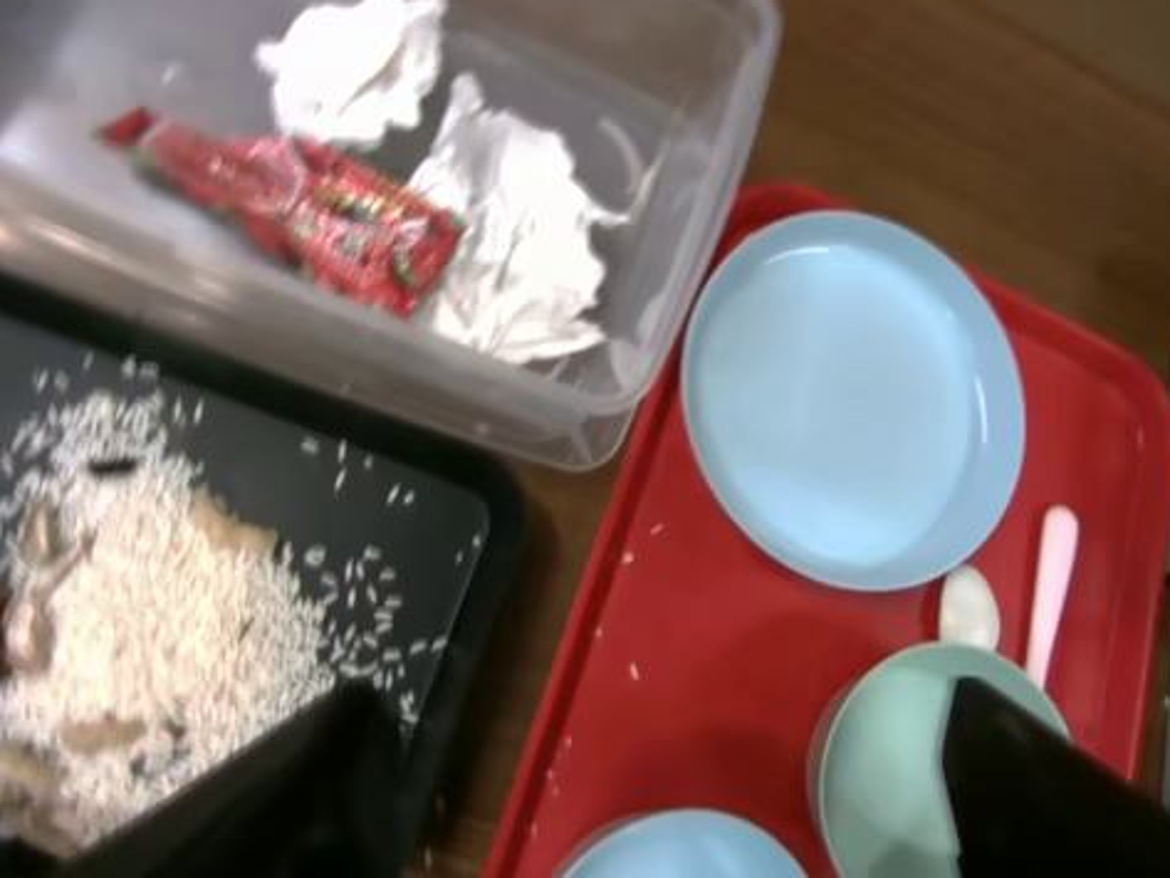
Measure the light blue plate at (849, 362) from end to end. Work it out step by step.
True size ≈ 18.7 cm
Edge pixels: (767, 229), (939, 574)
Apparent size = √((939 − 767)² + (574 − 229)²) = 385 px
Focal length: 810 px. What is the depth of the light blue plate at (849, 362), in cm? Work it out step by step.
Distance from the camera = focal length × true size / apparent size = 810 × 18.7 / 385 = 39.3 cm
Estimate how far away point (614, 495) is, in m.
0.35
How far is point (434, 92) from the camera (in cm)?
35.3
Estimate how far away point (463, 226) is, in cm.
33.4
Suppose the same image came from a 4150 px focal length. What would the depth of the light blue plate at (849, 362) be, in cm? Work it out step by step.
Distance from the camera = focal length × true size / apparent size = 4150 × 18.7 / 385 = 201.6 cm
